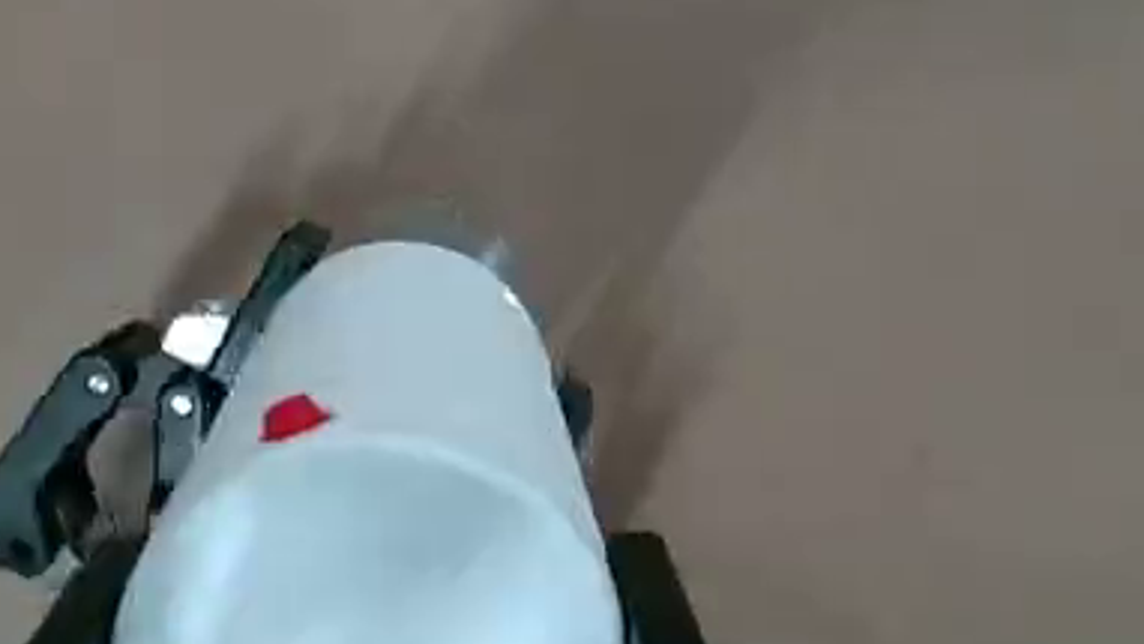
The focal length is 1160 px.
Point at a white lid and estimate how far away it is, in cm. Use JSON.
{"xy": [360, 591], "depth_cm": 12.5}
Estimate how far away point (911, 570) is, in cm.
30.9
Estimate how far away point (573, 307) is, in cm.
30.5
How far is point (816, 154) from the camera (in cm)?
29.4
